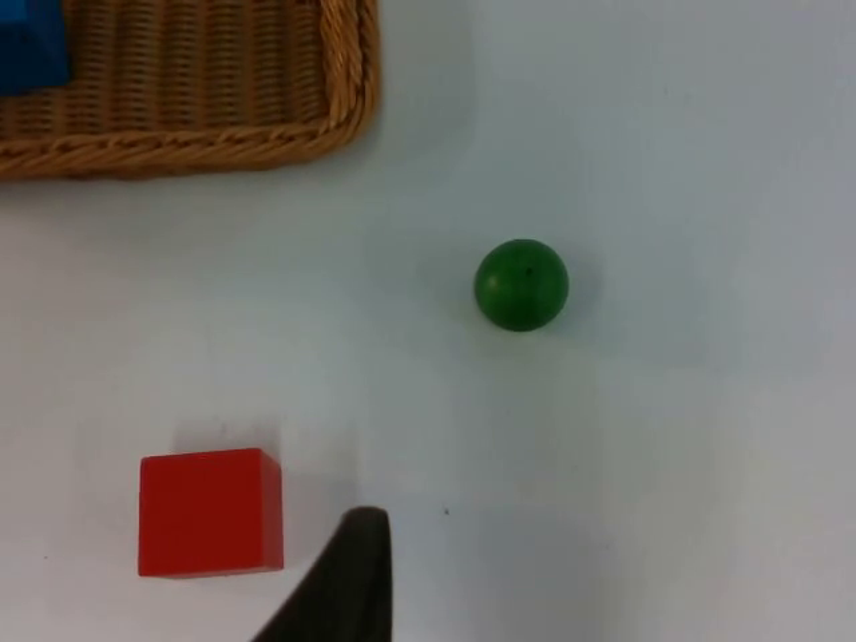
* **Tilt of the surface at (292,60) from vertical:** 90 deg
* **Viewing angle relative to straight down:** 20 deg
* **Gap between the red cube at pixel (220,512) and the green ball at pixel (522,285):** 11.8cm
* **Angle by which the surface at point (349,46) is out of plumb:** 36 deg
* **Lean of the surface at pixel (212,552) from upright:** 87 deg
